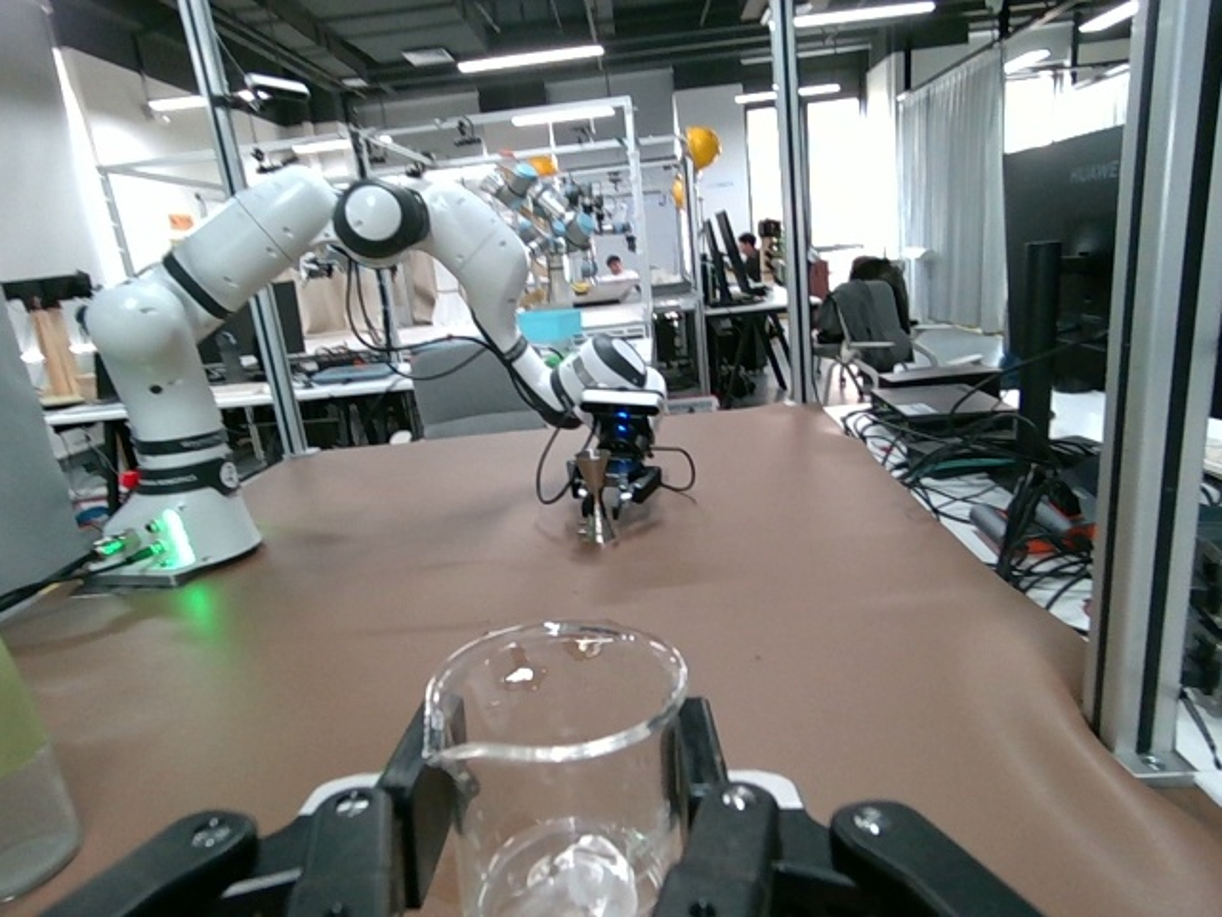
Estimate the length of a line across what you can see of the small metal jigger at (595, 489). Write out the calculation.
Actual span ≈ 12.3 cm
Edge pixels: (592, 449), (599, 542)
Apparent span = sqrt((599 - 592)^2 + (542 - 449)^2) = 93 px
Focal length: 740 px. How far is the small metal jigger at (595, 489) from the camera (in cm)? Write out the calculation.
Depth = focal length * actual span / apparent span = 740 * 12.3 / 93 = 97.9 cm
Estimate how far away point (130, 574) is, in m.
0.976
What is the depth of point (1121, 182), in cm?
42.4
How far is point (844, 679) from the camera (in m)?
0.619
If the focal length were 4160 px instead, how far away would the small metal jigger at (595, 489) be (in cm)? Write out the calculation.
Depth = focal length * actual span / apparent span = 4160 * 12.3 / 93 = 550.2 cm
